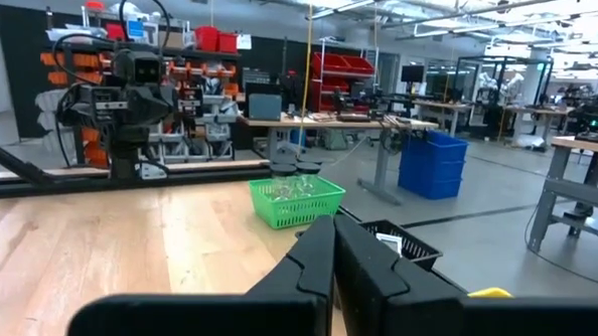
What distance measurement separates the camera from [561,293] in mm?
1831

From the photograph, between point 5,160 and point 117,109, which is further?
point 5,160

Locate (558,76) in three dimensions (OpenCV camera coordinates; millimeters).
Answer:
(4237, -1488, 5297)

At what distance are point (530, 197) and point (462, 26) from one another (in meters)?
3.222

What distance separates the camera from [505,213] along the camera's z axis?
296.1cm

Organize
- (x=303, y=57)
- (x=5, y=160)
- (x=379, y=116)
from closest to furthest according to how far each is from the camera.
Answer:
(x=5, y=160) → (x=379, y=116) → (x=303, y=57)

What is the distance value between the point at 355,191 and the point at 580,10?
4629 millimetres

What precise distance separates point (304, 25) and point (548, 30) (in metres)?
3.905

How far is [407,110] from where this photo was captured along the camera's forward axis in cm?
497.1

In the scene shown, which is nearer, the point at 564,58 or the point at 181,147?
the point at 181,147

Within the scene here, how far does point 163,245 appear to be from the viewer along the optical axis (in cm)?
48.1

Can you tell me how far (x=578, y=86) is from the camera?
516.6 cm

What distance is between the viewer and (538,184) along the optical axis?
12.722 feet

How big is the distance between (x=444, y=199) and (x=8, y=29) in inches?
181.33

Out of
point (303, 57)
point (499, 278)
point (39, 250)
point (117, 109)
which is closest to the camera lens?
point (39, 250)

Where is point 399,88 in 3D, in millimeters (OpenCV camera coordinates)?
(1672, -1334, 5454)

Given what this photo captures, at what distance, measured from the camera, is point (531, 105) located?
539.6 cm

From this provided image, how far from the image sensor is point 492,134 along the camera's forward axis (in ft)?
18.923

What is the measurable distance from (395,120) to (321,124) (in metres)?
0.914

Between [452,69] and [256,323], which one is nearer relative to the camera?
[256,323]

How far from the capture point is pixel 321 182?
63.0 cm

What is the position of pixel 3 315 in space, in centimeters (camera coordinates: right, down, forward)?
(-30.2, 15.1, 32.8)

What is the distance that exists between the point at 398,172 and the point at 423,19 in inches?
112.37
